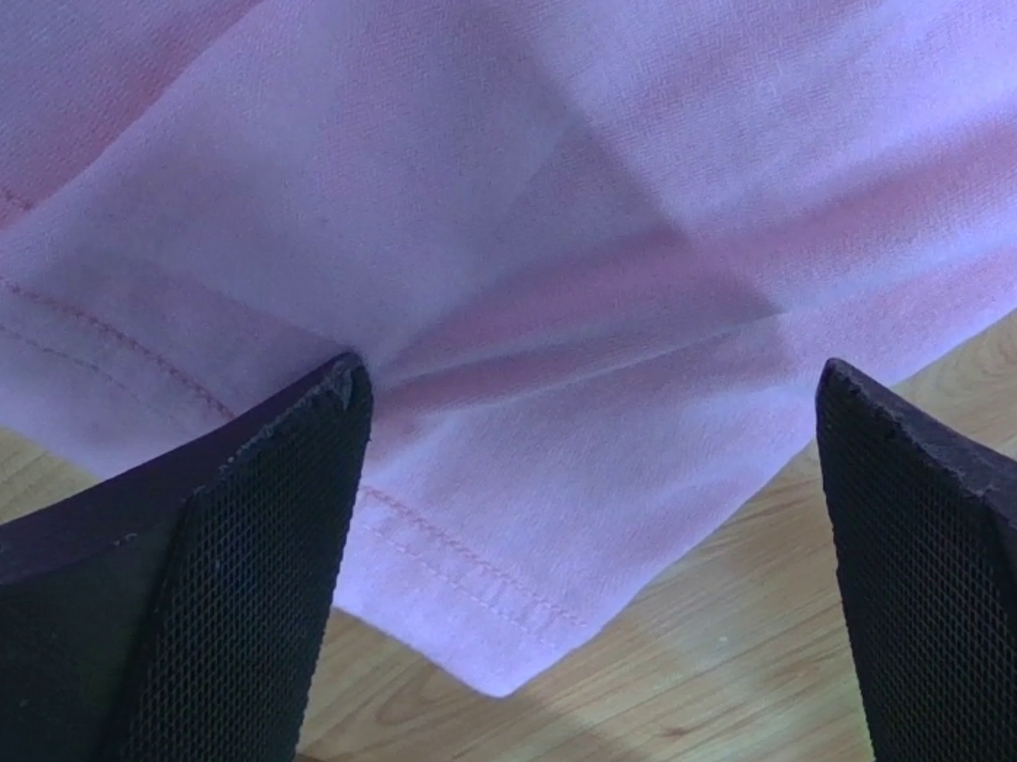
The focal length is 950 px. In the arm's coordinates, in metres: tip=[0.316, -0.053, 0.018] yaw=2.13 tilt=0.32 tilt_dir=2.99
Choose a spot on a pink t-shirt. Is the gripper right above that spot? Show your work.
Pink t-shirt: pixel (589, 67)
Going straight down, the gripper lands at: (584, 370)
Error right in the picture: about 0.001 m
Error up in the picture: about 0.051 m
Picture right, in the arm's axes = (cos(yaw), sin(yaw)) = (cos(2.13), sin(2.13)) = (-0.531, 0.848)
Picture up, in the arm's axes = (-sin(yaw), cos(yaw)) = (-0.848, -0.531)
Move = error right * picture right + error up * picture up = 0.001 * (-0.531, 0.848) + 0.051 * (-0.848, -0.531) = (-0.044, -0.026) m
New position = tip + move = (0.316, -0.053) + (-0.044, -0.026) = (0.272, -0.079) m
Distance to move = sqrt((-0.044)^2 + (-0.026)^2) = 0.051 m
Lined up (within 0.02 m)? 0.051 >= 0.02, so no
